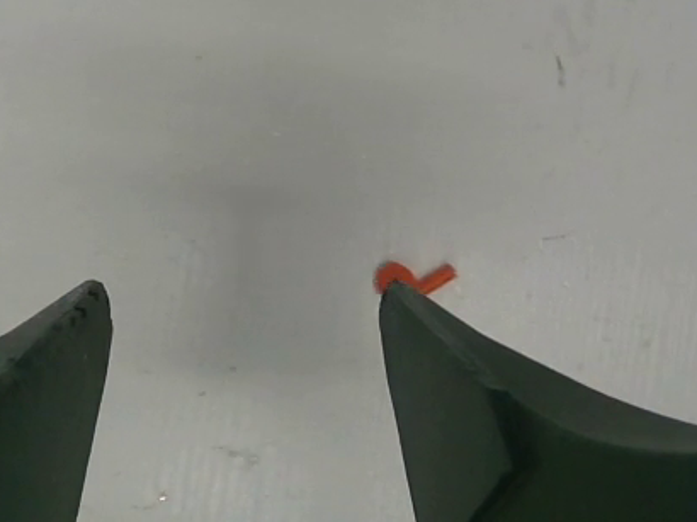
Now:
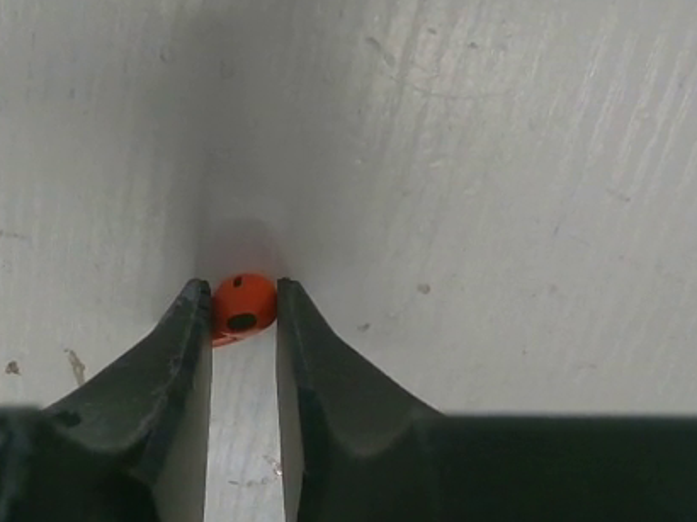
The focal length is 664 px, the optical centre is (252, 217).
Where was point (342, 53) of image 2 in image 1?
[177, 245]
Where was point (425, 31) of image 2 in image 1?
[214, 234]
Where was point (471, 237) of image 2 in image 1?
[253, 337]
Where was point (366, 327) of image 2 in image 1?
[203, 394]
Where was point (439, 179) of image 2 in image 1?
[231, 306]
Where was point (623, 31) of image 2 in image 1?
[306, 229]
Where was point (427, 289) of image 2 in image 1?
[234, 369]
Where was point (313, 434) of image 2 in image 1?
on the gripper
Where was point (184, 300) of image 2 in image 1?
on the gripper
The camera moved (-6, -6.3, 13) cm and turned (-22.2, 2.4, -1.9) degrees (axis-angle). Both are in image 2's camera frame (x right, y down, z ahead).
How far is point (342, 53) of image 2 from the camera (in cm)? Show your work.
In image 1: (177, 245)
Lens distortion: small
Corrected for the turn = (177, 245) rotated by (22.2, -2.4, 1.9) degrees = (146, -26)
Shift in x = 146 - 342 = -196 px
Pixels from centre = 146 - 252 = -106 px
Depth = (focal length × move right - pixels from centre × move ahead) / shift = (664 × (-6) - (-106) × 13) / (-196) = (-3984 - (-1378)) / (-196) = -2606 / (-196) = 13.3 cm
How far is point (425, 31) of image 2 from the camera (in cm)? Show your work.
In image 1: (214, 234)
Lens distortion: small
Corrected for the turn = (214, 234) rotated by (22.2, -2.4, 1.9) degrees = (186, -37)
Shift in x = 186 - 425 = -239 px
Pixels from centre = 186 - 252 = -66 px
Depth = (focal length × move right - pixels from centre × move ahead) / shift = (664 × (-6) - (-66) × 13) / (-239) = (-3984 - (-858)) / (-239) = -3126 / (-239) = 13.1 cm
